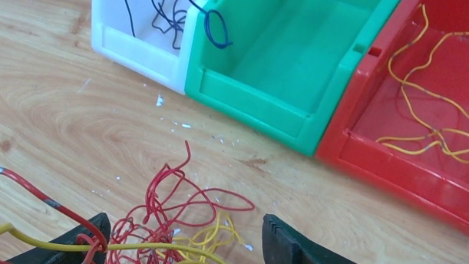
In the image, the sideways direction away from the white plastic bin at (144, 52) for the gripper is right.
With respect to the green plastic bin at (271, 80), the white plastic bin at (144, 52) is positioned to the left in the frame.
